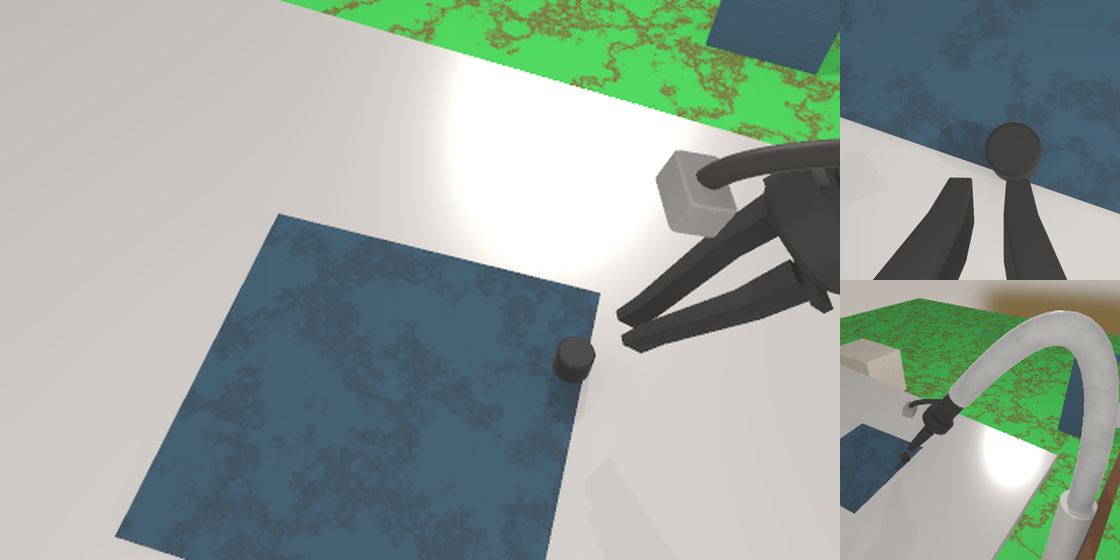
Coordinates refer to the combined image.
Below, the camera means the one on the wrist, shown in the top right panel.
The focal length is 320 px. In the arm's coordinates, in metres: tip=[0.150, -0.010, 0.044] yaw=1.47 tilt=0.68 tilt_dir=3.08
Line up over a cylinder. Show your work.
Cylinder: at (1013, 151)
Where the gripper would land if lowered straight down: (1003, 209)
Offset right in the image ≈ 0.006 m
Offset up in the image ≈ 0.026 m
Image right, in the arm's axes = (cos(yaw), sin(yaw)) = (cos(1.47), sin(1.47)) = (0.101, 0.995)
Image up, in the arm's axes = (-sin(yaw), cos(yaw)) = (-0.995, 0.101)
Move = offset right * image right + offset up * image up = 0.006 * (0.101, 0.995) + 0.026 * (-0.995, 0.101) = (-0.025, 0.009) m
Target = tip + move = (0.150, -0.010) + (-0.025, 0.009) = (0.125, -0.001) m
Distance to move = sqrt((-0.025)^2 + 0.009^2) = 0.027 m
Already lined up (within 0.02 m)? 0.027 >= 0.02, so no
